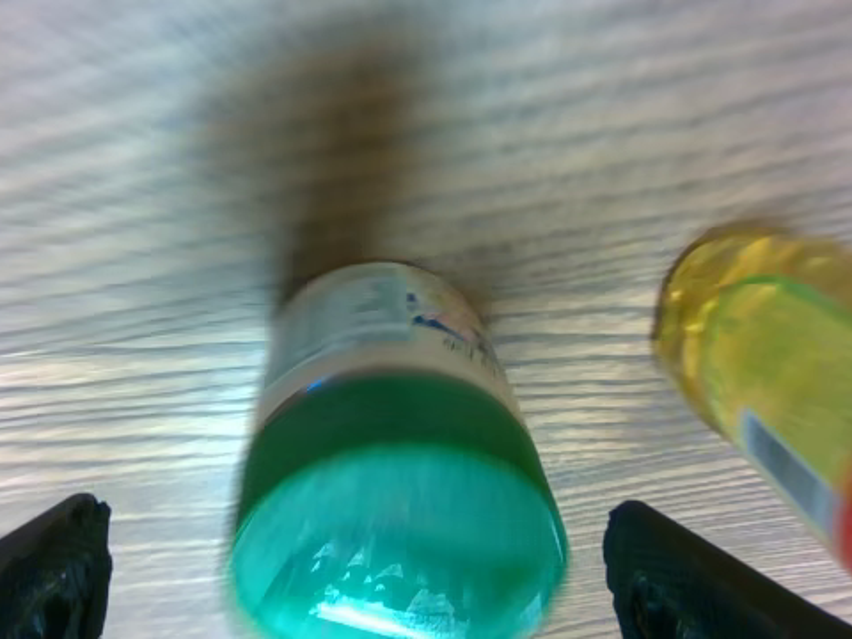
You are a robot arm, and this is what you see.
<question>Quick one: in the hand's frame, is the yellow bottle up or down from the tool line, and how far in centimeters?</question>
<answer>1.4 centimetres up</answer>
<question>how far to strafe and how far to raise or lower to aim at the printed label at [375, 318]
(in centimeters)</question>
<answer>0.0 centimetres to the right, 1.6 centimetres up</answer>
<question>Seen from my wrist camera, is the green lid above or below my line, and how far in centimeters?</question>
<answer>0.5 centimetres down</answer>
<question>What is the remaining forward travel for the fingers to reach the printed label at [375, 318] in centimeters?</question>
<answer>4.8 centimetres</answer>
<question>Estimate the left/right move needed to align the gripper with the green lid. (in centimeters)</question>
<answer>0.5 centimetres to the right</answer>
<question>How much approach distance remains between the fingertips and the yellow bottle in centimeters?</question>
<answer>4.6 centimetres</answer>
